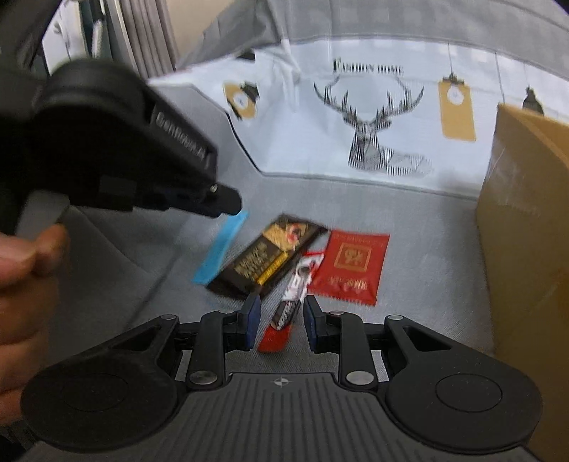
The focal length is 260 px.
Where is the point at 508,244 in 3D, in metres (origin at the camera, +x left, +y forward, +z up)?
(-0.180, 0.155, -0.005)

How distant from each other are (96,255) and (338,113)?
0.395 meters

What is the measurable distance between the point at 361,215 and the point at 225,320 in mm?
216

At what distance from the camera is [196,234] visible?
28.2 centimetres

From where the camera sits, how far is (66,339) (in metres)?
0.138

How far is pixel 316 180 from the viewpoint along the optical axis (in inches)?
13.07

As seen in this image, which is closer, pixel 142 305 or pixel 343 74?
pixel 142 305

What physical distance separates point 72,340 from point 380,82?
51.8 cm

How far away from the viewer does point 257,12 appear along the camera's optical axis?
401 millimetres

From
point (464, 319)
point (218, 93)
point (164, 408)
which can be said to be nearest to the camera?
point (164, 408)

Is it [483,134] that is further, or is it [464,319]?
[483,134]

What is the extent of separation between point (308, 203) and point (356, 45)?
1.081 ft

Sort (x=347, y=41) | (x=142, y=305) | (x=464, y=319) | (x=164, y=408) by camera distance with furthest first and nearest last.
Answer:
(x=347, y=41) > (x=142, y=305) > (x=464, y=319) > (x=164, y=408)

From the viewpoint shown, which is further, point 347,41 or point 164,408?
point 347,41

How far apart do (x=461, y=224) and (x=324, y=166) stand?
0.194m

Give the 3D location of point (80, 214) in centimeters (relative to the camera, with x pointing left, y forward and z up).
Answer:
(14.9, 15.5, 1.7)

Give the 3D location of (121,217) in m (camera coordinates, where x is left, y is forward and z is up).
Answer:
(0.132, 0.191, 0.017)

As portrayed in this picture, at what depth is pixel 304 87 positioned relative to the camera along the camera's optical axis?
1.385 feet

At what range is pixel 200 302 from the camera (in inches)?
8.58

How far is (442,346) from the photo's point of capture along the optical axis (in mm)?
65

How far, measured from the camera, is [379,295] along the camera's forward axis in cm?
19.8

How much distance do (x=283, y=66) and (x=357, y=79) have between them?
13.3cm

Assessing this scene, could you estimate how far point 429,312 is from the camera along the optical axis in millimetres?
179
